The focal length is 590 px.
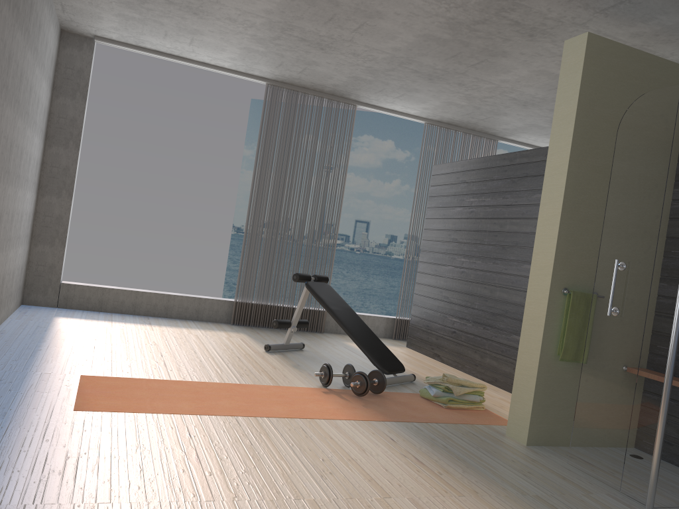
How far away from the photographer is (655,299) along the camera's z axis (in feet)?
9.44

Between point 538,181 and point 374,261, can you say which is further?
point 374,261

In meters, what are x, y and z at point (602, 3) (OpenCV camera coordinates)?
(1.64, -1.57, 3.67)

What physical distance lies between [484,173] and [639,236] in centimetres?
293

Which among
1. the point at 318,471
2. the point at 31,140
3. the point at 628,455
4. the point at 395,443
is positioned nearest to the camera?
the point at 318,471

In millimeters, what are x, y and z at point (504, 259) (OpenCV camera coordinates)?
(1510, 46, 5390)

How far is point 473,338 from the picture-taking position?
5.66m

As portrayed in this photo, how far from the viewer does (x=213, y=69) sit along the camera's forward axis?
6338 mm

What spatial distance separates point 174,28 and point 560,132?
11.7ft

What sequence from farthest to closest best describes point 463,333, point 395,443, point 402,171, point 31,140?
point 402,171
point 463,333
point 31,140
point 395,443

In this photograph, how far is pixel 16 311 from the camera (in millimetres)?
5494

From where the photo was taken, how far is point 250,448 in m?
2.81

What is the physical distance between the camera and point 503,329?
5.26 m

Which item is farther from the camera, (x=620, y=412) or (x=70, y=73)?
(x=70, y=73)

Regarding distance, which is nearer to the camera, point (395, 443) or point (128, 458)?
point (128, 458)

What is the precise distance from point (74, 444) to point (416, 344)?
15.0 ft

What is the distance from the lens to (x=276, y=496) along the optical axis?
2321 mm

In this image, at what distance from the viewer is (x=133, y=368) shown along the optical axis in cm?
400

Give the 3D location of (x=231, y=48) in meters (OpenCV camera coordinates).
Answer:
(-1.03, -1.97, 5.62)

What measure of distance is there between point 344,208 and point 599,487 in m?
33.8

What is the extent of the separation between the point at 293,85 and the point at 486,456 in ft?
15.5

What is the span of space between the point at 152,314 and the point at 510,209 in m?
3.85

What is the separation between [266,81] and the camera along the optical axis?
6510mm
